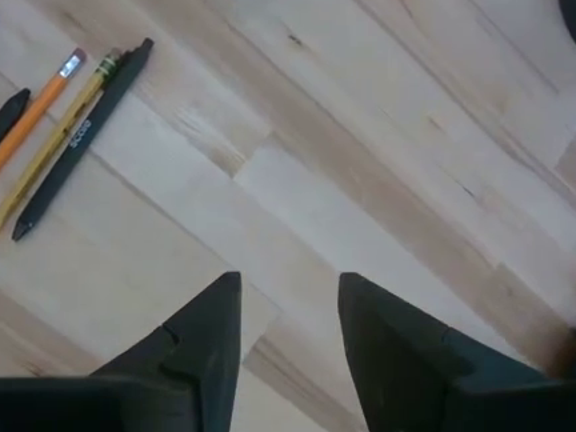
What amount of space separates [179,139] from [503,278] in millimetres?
260

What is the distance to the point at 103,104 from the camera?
25.2cm

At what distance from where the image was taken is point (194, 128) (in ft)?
0.900

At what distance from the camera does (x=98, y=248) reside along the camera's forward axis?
254 mm

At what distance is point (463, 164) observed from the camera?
33.4cm

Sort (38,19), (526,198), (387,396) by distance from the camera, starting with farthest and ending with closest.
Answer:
(526,198), (38,19), (387,396)

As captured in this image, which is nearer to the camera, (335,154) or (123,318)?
(123,318)

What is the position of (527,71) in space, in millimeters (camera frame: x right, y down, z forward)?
(188, -114, 355)

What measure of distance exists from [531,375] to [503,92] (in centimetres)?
33.5

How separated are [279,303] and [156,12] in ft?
0.673

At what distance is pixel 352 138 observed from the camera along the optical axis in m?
0.308

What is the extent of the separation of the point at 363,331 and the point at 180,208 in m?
0.200

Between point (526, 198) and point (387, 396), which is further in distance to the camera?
point (526, 198)

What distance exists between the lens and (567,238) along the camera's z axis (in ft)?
1.180

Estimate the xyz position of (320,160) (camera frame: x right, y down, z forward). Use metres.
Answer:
(0.022, -0.038, 0.300)

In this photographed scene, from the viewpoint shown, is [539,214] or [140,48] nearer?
[140,48]

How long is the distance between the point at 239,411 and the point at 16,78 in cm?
24.8

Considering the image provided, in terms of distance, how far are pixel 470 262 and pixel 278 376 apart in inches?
6.50

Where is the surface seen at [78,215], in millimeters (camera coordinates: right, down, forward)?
(-127, 0, 251)

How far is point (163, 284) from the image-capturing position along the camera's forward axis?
26.5cm

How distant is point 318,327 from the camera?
0.966 ft

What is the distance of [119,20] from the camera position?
263 millimetres

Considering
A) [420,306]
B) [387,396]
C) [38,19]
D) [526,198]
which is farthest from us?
[526,198]
